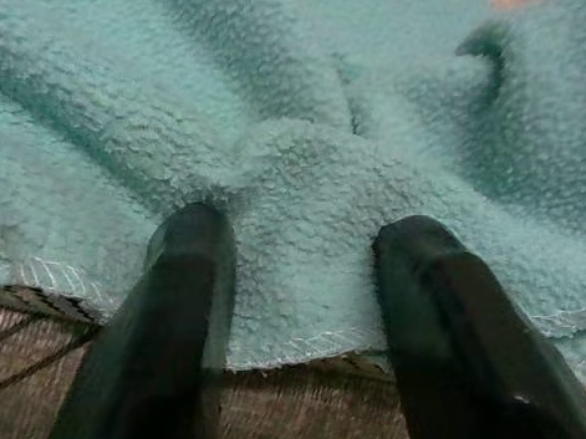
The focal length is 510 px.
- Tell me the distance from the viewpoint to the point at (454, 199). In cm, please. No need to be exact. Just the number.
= 10
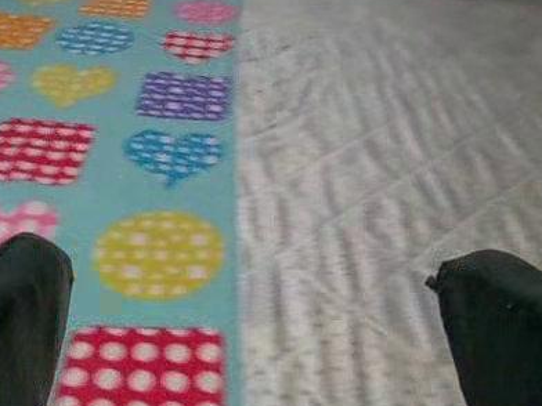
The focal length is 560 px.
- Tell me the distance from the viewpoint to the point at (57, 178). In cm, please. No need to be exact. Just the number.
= 66
